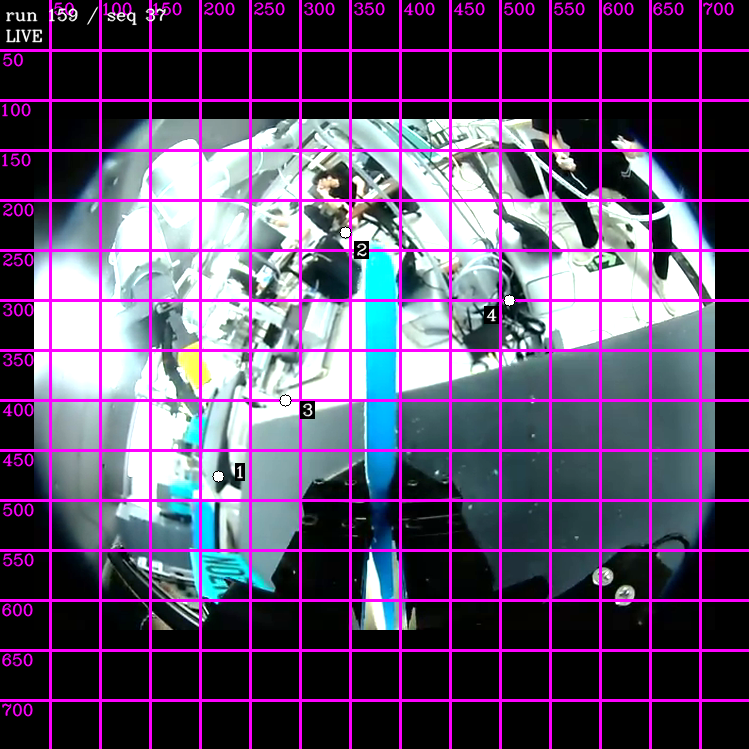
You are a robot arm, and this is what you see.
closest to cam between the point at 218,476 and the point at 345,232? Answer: the point at 218,476
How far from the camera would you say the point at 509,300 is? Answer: approx. 81.4 cm
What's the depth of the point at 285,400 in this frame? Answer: approx. 219.2 cm
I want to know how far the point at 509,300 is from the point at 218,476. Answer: approx. 163.1 cm
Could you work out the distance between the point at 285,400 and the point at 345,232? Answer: approx. 290.5 cm
